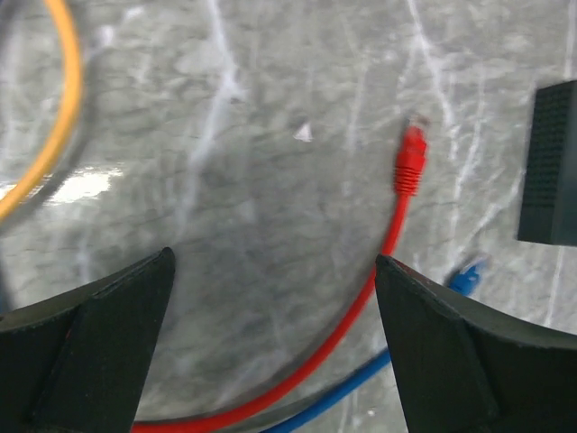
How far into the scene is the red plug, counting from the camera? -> 18.5 cm
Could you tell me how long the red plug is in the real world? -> 4.4 cm
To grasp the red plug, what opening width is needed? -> 1.5 cm
